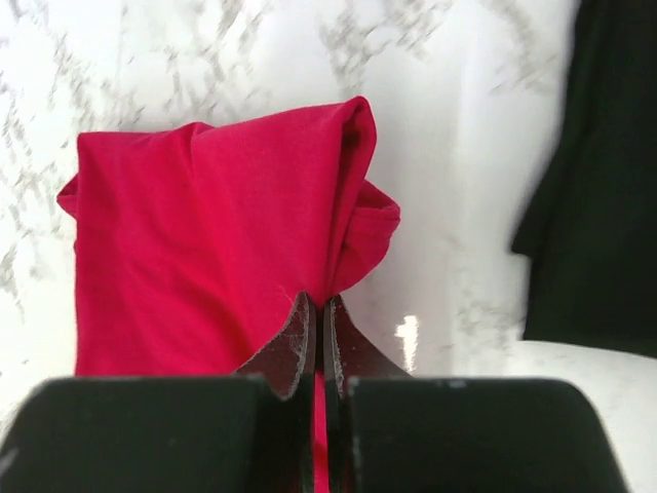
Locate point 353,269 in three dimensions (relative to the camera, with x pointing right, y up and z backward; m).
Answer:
(0.011, -0.009, -0.168)

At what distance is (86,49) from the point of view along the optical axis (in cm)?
26.1

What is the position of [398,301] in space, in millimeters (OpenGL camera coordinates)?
(44, -33, -245)

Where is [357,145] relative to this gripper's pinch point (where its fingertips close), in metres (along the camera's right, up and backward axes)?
(0.015, 0.063, -0.015)

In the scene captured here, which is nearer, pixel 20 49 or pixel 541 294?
pixel 541 294

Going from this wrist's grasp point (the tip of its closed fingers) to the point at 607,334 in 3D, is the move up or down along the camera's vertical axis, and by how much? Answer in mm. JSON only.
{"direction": "down", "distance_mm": 26}

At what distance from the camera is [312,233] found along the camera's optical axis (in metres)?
0.158

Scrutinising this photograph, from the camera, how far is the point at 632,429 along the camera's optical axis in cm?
23.3

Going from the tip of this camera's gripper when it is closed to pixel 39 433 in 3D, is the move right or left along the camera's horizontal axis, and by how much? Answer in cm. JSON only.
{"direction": "left", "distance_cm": 2.1}

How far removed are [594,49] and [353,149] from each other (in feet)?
0.513

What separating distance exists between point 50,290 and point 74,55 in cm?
15.7

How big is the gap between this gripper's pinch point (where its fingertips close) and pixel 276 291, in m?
0.035

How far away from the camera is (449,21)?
236mm

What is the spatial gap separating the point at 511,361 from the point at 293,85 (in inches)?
8.41

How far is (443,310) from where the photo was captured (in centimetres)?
24.2

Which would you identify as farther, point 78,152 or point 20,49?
point 20,49

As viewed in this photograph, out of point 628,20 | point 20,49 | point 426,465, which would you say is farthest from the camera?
point 20,49

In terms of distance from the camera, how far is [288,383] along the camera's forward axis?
7.2cm

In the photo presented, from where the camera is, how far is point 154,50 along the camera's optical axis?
0.256 m

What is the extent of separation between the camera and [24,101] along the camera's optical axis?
0.878ft

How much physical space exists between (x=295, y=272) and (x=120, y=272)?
142mm

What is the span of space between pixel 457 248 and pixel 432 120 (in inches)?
3.05

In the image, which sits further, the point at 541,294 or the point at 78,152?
the point at 78,152

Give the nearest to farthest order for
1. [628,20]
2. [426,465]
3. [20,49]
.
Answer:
[426,465], [628,20], [20,49]

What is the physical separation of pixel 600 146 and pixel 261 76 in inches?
7.83

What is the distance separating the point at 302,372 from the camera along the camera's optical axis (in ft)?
0.262

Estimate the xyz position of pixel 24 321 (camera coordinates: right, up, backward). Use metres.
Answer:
(-0.209, -0.051, -0.274)
